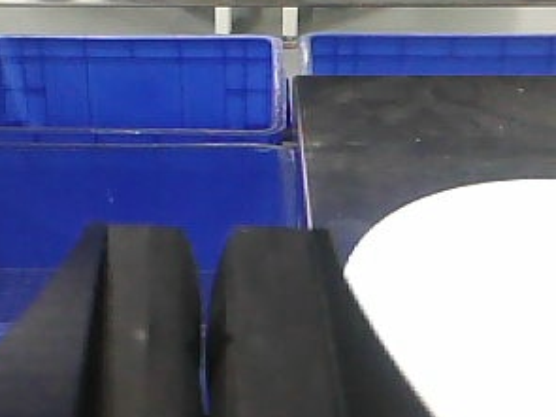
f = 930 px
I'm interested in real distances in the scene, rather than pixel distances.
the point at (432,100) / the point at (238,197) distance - 67.6 cm
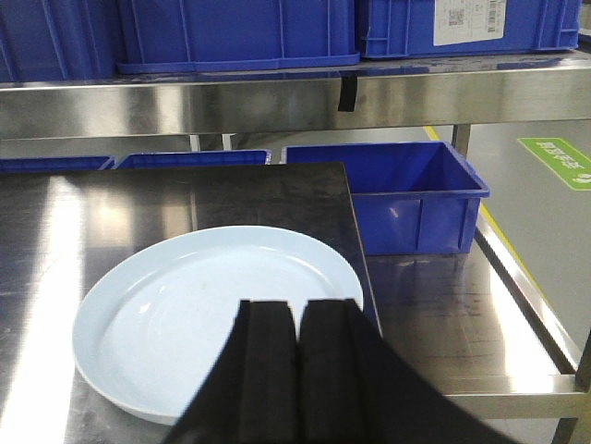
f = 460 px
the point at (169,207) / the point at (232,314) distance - 20.6 cm
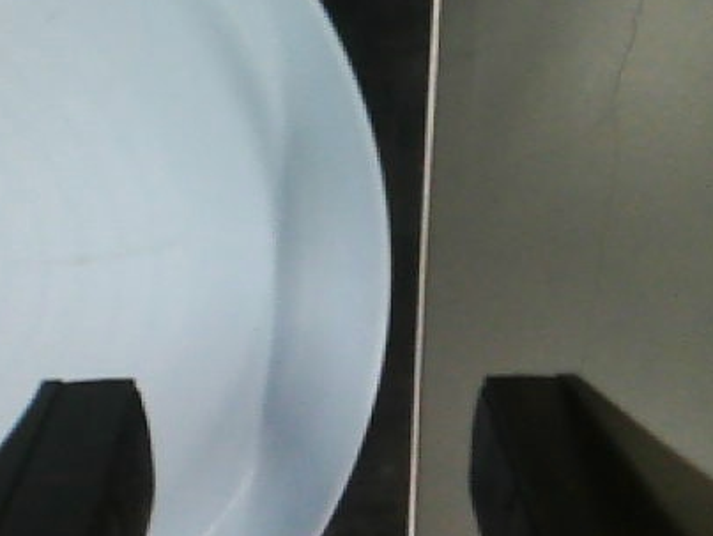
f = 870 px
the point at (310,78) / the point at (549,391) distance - 7.9 cm
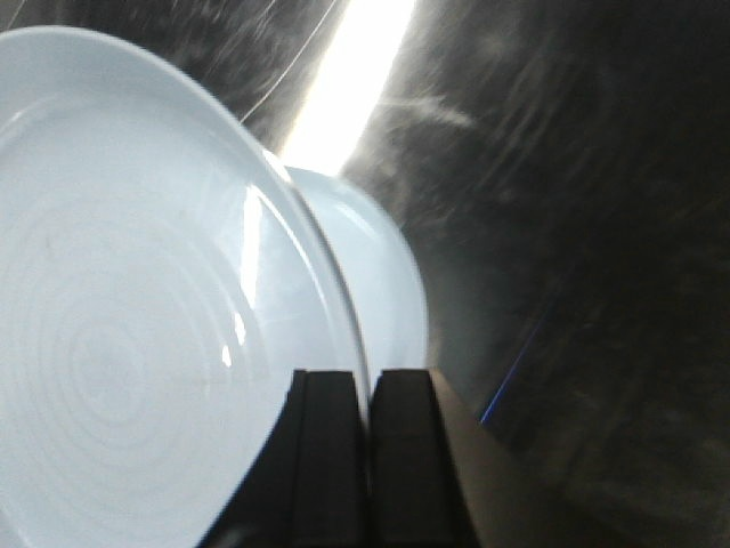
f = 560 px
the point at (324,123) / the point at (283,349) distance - 19.5 cm
